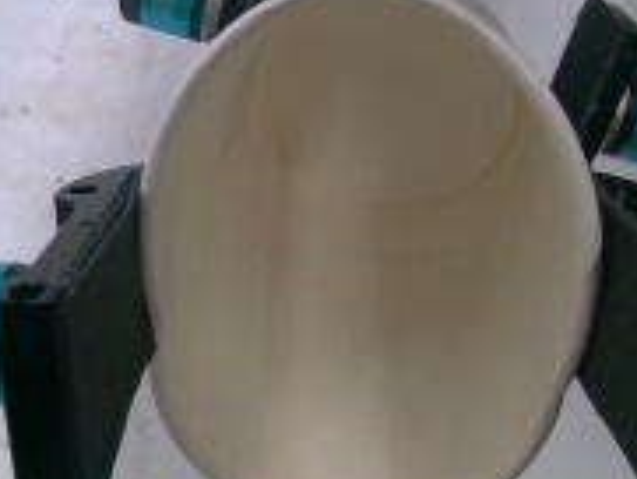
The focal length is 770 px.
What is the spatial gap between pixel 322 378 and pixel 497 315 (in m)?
0.028

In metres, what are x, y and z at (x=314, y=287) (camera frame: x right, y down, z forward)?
(-0.001, 0.008, 0.130)

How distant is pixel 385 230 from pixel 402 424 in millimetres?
42

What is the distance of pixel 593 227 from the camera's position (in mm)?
90

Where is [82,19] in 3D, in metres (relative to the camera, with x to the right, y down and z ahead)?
(-0.079, -0.073, 0.249)

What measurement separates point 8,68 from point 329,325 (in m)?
0.173

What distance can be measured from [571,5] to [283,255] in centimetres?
16.7

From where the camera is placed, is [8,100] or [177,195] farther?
[8,100]

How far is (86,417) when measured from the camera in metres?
0.079

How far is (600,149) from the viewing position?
12.7cm

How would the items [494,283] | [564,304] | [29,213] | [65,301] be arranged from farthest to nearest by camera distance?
[29,213], [494,283], [564,304], [65,301]

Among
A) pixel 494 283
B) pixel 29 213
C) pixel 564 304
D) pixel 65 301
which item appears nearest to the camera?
pixel 65 301

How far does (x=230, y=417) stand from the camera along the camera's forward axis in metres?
0.104

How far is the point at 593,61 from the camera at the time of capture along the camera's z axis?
129mm

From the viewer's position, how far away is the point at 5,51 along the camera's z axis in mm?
246

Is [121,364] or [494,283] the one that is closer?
[121,364]

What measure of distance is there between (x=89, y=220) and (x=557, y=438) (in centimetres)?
16.5

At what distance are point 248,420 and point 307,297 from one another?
2.8 centimetres

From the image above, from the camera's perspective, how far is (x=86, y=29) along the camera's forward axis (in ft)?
0.812

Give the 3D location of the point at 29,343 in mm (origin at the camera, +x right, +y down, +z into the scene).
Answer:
(-28, 10, 74)

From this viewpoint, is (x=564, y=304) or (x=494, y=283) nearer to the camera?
(x=564, y=304)

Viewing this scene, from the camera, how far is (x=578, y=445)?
0.213m

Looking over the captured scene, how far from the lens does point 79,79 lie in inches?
9.56
